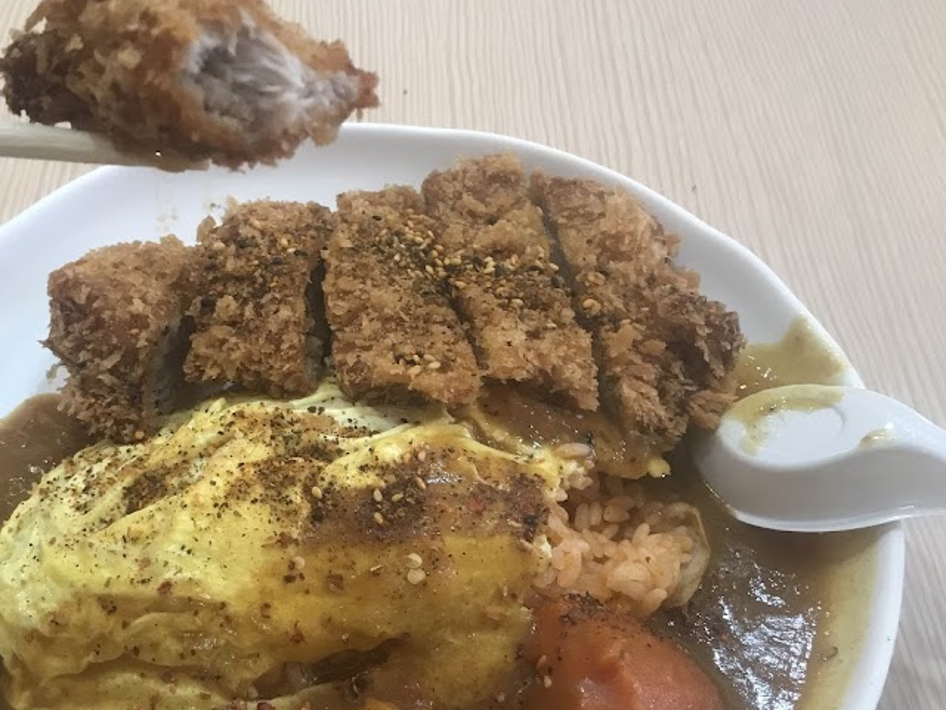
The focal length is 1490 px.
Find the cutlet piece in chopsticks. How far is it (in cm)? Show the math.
Location: (182, 70)
Opposite edges: (9, 48), (376, 96)
Span in pixels = √((376 - 9)² + (96 - 48)²) = 370 px
Actual span ≈ 7.4 cm
Distance = focal length · actual span / span in pixels = 1490 · 7.4 / 370 = 29.8 cm
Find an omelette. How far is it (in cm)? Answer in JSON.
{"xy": [268, 568], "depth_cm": 33.6}
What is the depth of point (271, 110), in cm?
30.1
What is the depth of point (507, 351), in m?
0.365
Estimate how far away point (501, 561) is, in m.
0.342
